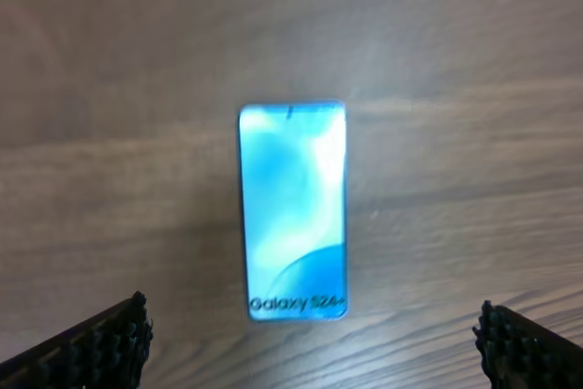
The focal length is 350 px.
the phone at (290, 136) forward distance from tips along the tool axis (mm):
172
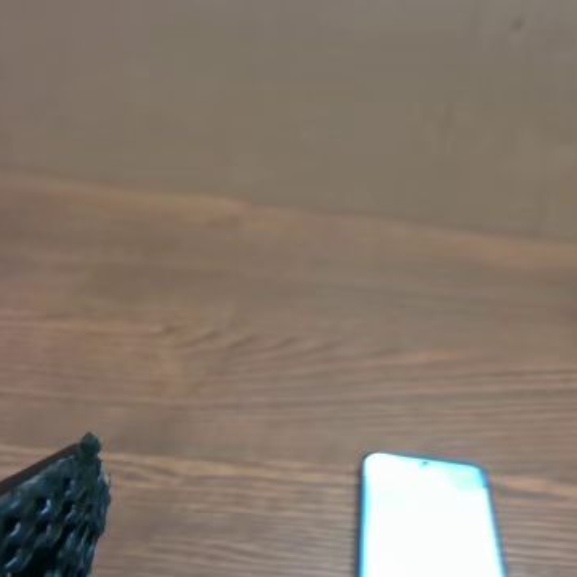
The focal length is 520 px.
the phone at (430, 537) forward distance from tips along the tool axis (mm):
124
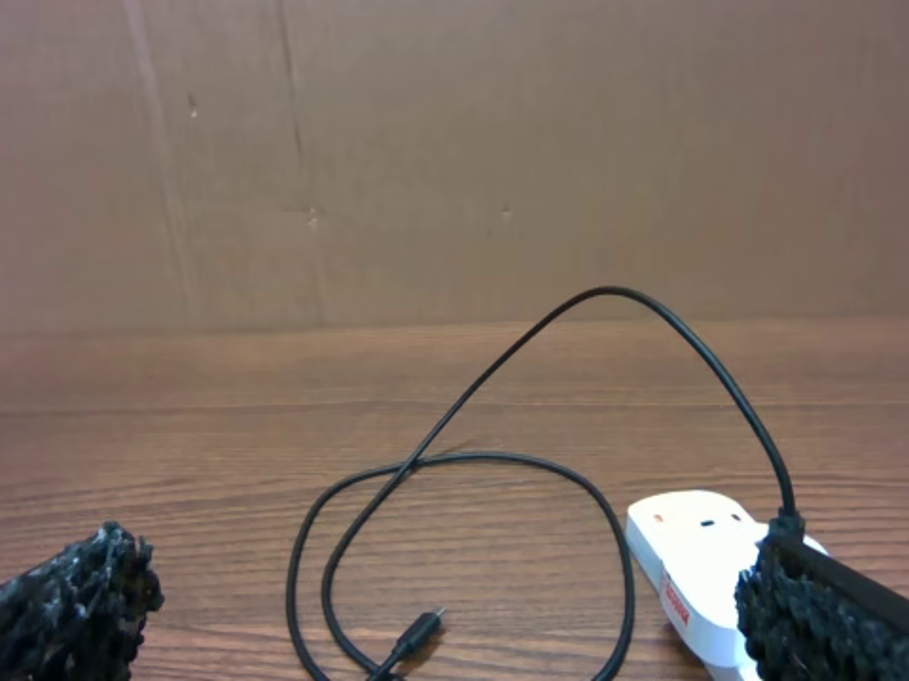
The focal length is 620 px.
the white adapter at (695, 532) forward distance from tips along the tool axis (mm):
177
